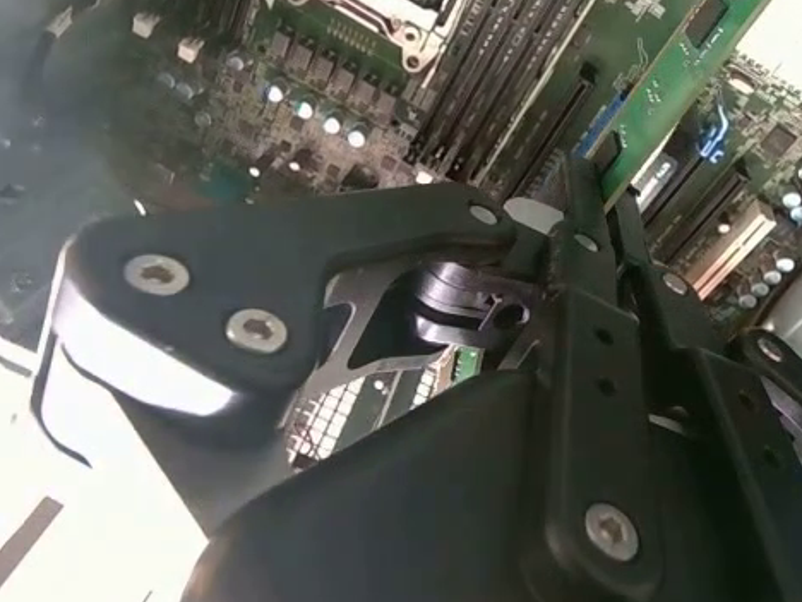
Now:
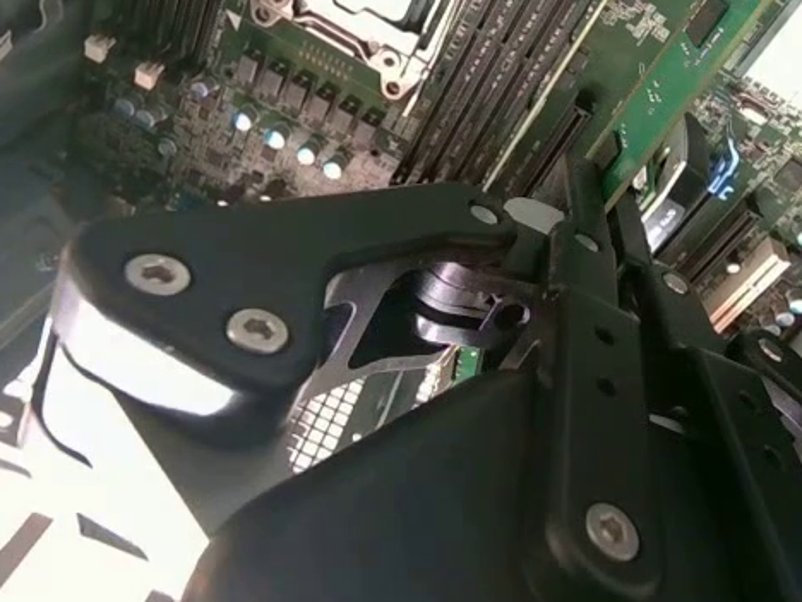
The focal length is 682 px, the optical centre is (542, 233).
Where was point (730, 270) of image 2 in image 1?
[721, 230]
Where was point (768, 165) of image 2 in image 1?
[755, 132]
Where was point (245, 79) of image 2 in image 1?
[278, 54]
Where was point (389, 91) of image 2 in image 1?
[410, 65]
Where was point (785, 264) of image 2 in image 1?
[772, 224]
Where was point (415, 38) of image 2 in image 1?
[434, 15]
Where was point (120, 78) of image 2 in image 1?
[162, 54]
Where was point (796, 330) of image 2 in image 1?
[783, 288]
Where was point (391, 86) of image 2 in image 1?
[411, 60]
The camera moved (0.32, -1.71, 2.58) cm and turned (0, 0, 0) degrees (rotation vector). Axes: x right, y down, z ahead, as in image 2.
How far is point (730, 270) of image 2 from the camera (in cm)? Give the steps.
In image 1: (721, 230)
Lens distortion: small
With the camera's turn undone = (721, 230) rotated by (0, 0, 0) degrees = (721, 230)
Parallax in y = 230 - 270 = -40 px
Pixels from centre = 230 - 233 = -3 px
Depth = (focal length * move down - pixels from centre * move ahead) / parallax = (682 * (-1.71) - (-3) * 2.58) / (-40) = (-1166.22 - (-7.74)) / (-40) = -1158.48 / (-40) = 29.0 cm
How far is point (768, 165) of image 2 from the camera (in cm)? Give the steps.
In image 1: (755, 132)
Lens distortion: small
With the camera's turn undone = (755, 132) rotated by (0, 0, 0) degrees = (755, 132)
Parallax in y = 132 - 165 = -33 px
Pixels from centre = 132 - 233 = -101 px
Depth = (focal length * move down - pixels from centre * move ahead) / parallax = (682 * (-1.71) - (-101) * 2.58) / (-33) = (-1166.22 - (-260.58)) / (-33) = -905.64 / (-33) = 27.4 cm
